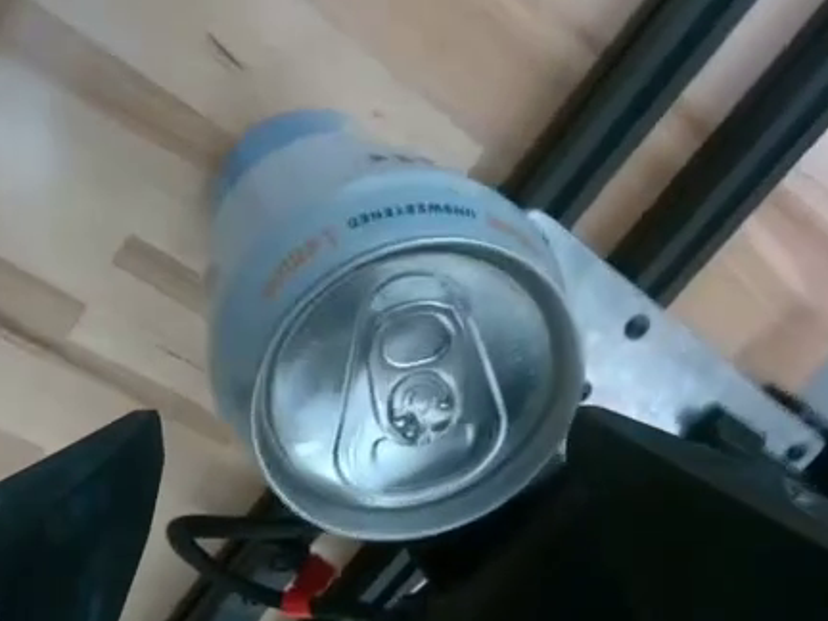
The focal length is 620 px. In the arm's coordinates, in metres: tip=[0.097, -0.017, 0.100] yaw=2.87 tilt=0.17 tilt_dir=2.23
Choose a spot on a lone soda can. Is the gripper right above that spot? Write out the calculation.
Lone soda can: pixel (384, 378)
Going straight down, the gripper lands at: (309, 242)
Error right in the picture ≈ -0.001 m
Error up in the picture ≈ 0.013 m (measured parallel to the ground, though from here the point appears below the landing spot)
Picture right, in the arm's axes = (cos(yaw), sin(yaw)) = (cos(2.87), sin(2.87)) = (-0.963, 0.268)
Picture up, in the arm's axes = (-sin(yaw), cos(yaw)) = (-0.268, -0.963)
Move = error right * picture right + error up * picture up = -0.001 * (-0.963, 0.268) + 0.013 * (-0.268, -0.963) = (-0.003, -0.013) m
Target = tip + move = (0.097, -0.017) + (-0.003, -0.013) = (0.094, -0.030) m
Distance to move = sqrt((-0.003)^2 + (-0.013)^2) = 0.013 m
Lined up (within 0.02 m)? 0.013 < 0.02, so yes
